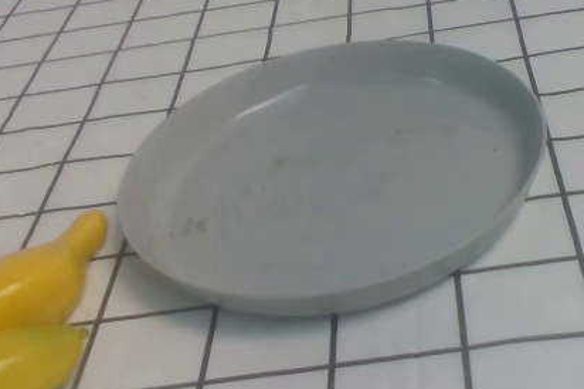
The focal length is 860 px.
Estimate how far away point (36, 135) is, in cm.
47.1
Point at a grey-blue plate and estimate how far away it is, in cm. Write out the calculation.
Pixel: (325, 171)
Edge pixels: (117, 207), (545, 152)
Apparent size = √((545 - 117)² + (207 - 152)²) = 432 px
Physical size ≈ 18.7 cm
Distance = focal length · physical size / apparent size = 860 · 18.7 / 432 = 37.2 cm
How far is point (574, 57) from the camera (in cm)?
45.6
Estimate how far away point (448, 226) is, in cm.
35.7
